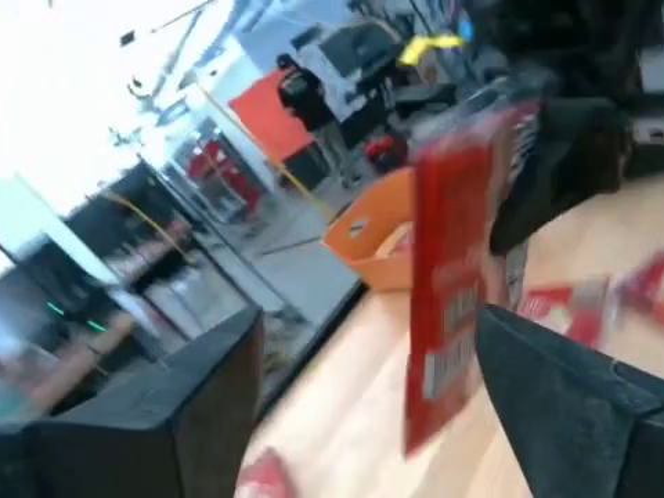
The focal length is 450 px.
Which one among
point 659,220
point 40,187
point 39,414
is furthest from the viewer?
point 40,187

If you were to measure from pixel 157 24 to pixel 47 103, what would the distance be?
46.68 inches

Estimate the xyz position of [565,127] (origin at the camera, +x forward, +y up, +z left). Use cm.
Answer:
(20.5, 5.6, -10.7)

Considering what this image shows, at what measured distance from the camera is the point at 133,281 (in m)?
2.89

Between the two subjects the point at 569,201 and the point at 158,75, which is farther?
the point at 158,75

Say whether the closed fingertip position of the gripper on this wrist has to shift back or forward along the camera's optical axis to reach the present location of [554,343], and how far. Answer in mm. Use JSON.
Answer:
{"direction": "back", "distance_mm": 27}

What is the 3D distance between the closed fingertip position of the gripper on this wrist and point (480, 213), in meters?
0.10

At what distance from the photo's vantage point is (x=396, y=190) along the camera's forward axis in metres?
0.76

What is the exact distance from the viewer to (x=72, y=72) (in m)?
3.40

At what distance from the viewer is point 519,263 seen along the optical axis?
0.24 metres

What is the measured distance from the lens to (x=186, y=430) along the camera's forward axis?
0.205ft

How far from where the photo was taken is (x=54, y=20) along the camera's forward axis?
3.30m

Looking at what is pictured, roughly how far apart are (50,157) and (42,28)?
0.94 metres

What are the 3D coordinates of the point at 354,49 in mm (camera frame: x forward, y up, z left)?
(4646, 2068, -236)

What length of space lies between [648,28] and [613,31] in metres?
0.05

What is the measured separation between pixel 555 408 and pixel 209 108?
4692 mm

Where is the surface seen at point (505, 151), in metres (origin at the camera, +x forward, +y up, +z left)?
(0.196, 0.043, -0.076)

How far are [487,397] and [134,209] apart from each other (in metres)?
2.83

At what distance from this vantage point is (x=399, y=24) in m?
4.64

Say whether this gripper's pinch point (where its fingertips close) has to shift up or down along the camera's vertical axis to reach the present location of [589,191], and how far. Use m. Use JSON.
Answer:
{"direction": "up", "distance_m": 0.049}

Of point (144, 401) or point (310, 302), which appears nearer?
point (144, 401)

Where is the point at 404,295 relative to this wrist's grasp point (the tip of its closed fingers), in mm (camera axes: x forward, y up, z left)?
(554, -48, -97)

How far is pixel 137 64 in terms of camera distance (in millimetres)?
3849

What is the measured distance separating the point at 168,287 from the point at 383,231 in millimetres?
2807

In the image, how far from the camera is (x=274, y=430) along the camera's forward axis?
0.60 m

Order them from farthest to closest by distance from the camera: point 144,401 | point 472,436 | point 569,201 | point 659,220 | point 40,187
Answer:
point 40,187 → point 659,220 → point 472,436 → point 569,201 → point 144,401

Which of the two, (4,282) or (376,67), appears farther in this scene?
(376,67)
